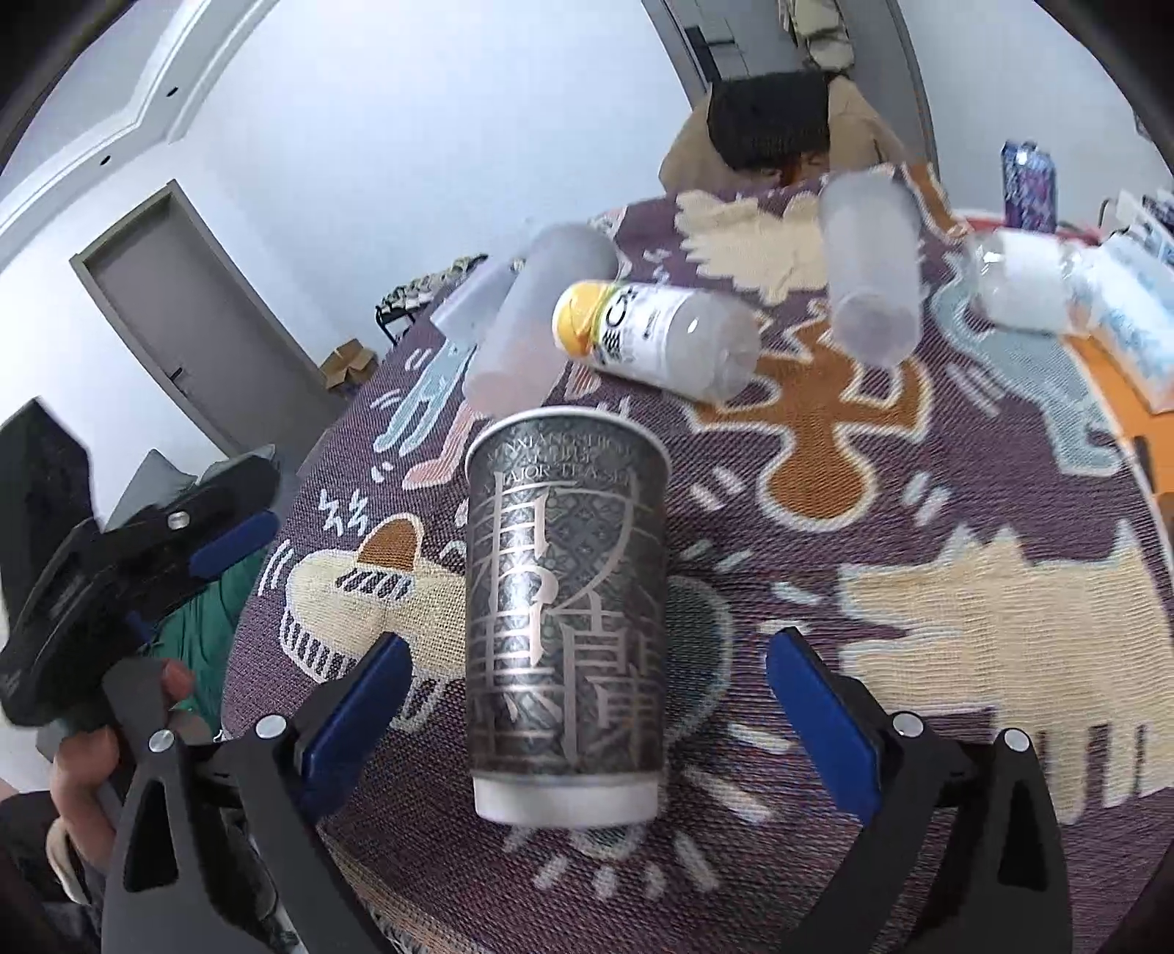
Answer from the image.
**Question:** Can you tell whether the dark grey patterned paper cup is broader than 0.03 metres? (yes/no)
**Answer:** Yes.

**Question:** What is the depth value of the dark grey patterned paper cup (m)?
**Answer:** 0.140 metres.

